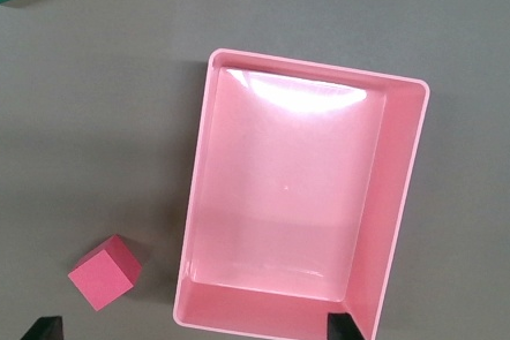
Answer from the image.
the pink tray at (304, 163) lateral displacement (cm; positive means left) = -12
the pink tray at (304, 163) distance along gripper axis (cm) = 43
